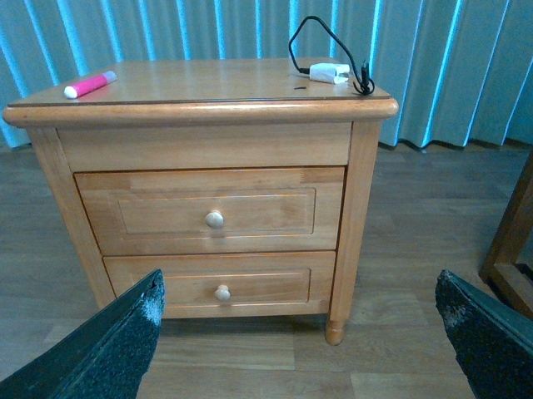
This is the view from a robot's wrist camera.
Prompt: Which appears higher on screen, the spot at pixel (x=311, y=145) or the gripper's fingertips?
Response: the spot at pixel (x=311, y=145)

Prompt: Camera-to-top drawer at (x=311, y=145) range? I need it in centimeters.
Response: 43.2

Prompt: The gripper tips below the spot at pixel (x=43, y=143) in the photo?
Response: yes

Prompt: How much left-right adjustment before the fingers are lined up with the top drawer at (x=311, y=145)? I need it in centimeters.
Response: 4.9 right

